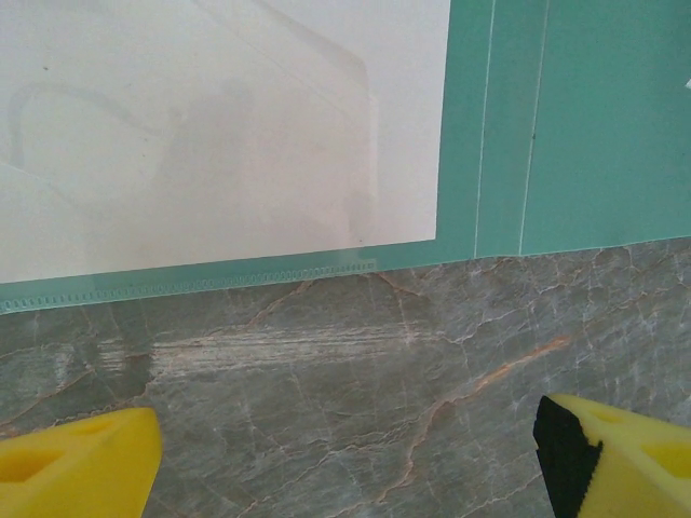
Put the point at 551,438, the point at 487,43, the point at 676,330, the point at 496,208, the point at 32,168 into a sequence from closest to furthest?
the point at 551,438
the point at 32,168
the point at 487,43
the point at 496,208
the point at 676,330

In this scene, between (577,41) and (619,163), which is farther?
(619,163)

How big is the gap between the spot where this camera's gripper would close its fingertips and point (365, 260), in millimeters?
73

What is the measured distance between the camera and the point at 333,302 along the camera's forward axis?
16.4 cm

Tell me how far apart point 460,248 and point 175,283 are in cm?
10.8

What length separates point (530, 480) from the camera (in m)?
0.24

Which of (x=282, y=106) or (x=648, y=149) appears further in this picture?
(x=648, y=149)

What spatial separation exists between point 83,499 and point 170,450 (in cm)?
10.2

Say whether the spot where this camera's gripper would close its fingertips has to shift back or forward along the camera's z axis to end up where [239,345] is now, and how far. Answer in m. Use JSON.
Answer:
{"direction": "forward", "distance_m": 0.064}

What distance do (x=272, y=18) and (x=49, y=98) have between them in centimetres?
6.7

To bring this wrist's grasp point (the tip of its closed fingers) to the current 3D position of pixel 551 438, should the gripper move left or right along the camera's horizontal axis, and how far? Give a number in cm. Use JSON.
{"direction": "right", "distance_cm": 4.2}

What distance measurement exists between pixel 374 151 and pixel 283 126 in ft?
0.11

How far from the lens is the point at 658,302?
22.3 centimetres

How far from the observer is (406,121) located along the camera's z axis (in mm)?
147

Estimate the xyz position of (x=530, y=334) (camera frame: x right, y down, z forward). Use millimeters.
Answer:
(91, 35, 201)

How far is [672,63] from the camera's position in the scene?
0.572 ft

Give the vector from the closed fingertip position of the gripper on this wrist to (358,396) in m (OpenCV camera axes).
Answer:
(0.007, 0.024, 0.088)

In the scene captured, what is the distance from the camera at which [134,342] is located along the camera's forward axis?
0.14 meters

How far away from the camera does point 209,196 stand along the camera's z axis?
135 mm

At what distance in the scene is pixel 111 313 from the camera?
0.460 ft

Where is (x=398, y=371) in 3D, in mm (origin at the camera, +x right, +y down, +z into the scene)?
(25, 48, 184)

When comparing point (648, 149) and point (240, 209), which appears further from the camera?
point (648, 149)

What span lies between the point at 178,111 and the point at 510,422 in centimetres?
20.7

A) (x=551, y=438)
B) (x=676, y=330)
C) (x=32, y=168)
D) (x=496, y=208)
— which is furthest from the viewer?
(x=676, y=330)

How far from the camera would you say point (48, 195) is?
12.2cm

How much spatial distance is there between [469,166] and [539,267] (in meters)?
0.06

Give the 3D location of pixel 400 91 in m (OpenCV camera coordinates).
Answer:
(0.020, -0.057, 0.144)
